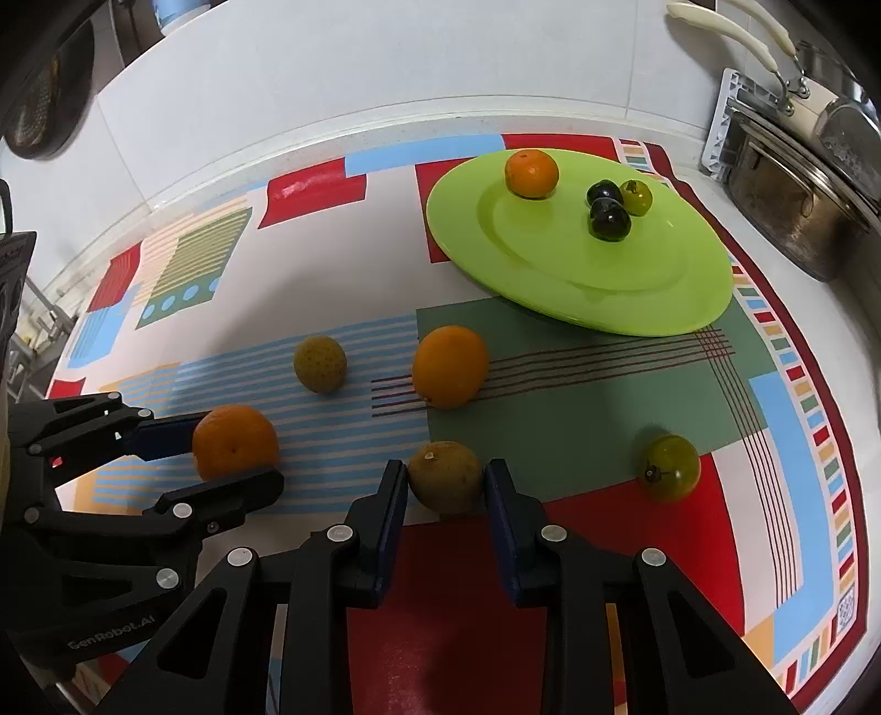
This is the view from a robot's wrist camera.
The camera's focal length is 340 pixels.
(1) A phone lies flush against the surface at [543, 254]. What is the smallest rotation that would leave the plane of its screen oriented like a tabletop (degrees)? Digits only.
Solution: 2
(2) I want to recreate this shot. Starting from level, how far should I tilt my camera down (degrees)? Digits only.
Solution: 56
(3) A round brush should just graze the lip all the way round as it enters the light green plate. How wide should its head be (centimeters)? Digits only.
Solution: 20
